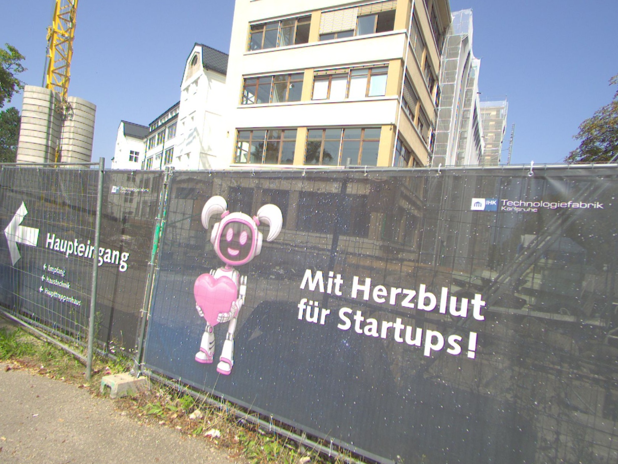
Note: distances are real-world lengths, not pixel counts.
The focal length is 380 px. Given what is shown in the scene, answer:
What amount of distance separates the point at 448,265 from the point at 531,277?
42cm

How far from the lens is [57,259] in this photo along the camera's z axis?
4273 millimetres

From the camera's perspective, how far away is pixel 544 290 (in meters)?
2.02

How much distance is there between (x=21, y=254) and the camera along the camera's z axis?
4670mm

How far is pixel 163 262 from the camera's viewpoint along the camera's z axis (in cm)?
344

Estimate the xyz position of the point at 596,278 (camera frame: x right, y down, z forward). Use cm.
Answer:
(141, 22, 191)

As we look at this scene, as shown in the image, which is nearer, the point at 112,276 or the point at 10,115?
the point at 112,276

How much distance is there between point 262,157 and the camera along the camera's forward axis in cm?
2718

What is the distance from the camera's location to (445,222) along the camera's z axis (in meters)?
2.29

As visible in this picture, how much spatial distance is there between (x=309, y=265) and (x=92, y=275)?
8.56 ft

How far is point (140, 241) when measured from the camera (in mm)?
3612

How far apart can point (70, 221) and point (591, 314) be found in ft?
14.0

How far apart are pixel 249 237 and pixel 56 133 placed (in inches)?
776

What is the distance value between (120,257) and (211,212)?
1.26m

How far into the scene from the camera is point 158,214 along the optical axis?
360cm

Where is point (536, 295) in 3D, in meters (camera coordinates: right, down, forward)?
(1.19, 0.32, 2.04)

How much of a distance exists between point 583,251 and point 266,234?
1937 millimetres

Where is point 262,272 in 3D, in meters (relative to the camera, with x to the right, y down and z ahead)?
(-0.36, 0.30, 2.90)

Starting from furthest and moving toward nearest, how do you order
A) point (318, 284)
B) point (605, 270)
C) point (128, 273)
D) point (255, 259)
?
point (128, 273) → point (255, 259) → point (318, 284) → point (605, 270)

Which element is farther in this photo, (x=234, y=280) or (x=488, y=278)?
(x=234, y=280)

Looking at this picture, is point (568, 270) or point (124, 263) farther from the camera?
point (124, 263)

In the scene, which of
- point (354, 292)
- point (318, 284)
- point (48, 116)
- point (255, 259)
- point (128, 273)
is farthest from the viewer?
point (48, 116)

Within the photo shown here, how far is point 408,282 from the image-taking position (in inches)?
93.0
